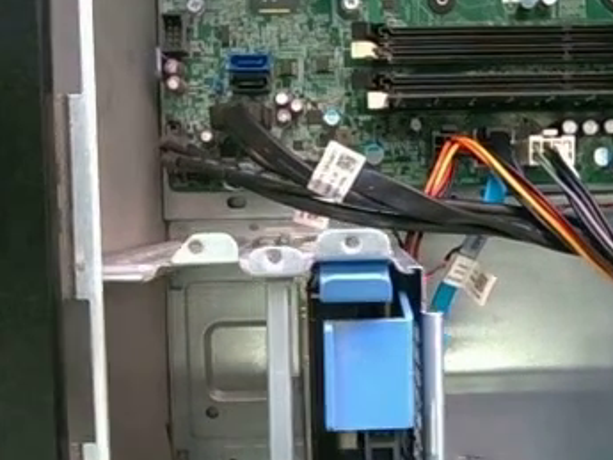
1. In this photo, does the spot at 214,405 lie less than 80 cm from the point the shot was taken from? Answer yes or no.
Yes
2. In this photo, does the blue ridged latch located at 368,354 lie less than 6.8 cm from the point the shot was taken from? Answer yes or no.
No
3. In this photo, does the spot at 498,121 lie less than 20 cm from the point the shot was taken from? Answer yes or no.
No
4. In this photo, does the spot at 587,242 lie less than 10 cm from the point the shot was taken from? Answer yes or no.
No
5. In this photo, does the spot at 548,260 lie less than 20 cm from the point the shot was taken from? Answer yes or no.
No
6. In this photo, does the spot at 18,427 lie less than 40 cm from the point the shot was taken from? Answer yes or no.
Yes
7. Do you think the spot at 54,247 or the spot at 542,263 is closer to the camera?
The spot at 54,247
